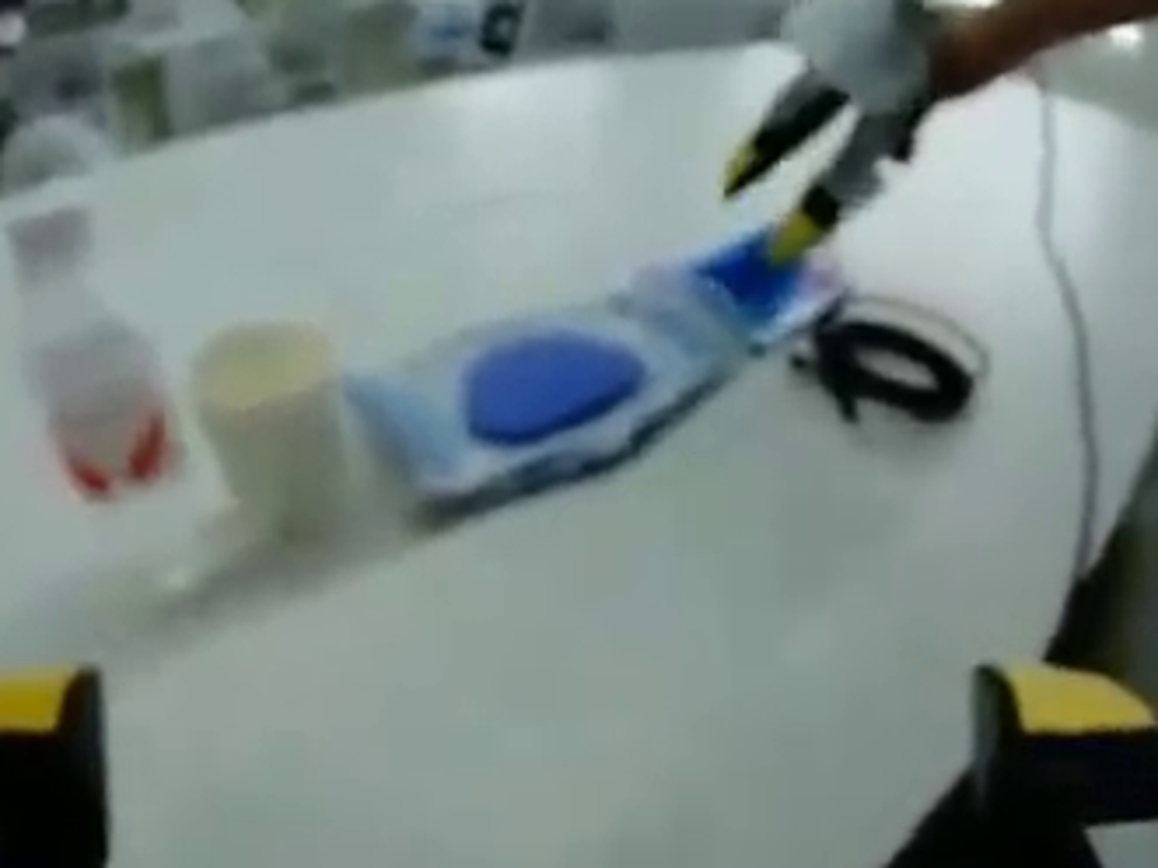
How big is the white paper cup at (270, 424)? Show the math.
Real size: about 9.4 cm
Endpoints: (257, 327), (286, 532)
Apparent size = sqrt((286 - 257)^2 + (532 - 327)^2) = 207 px
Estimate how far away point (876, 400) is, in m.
0.40
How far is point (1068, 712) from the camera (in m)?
0.07
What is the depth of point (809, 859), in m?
0.19
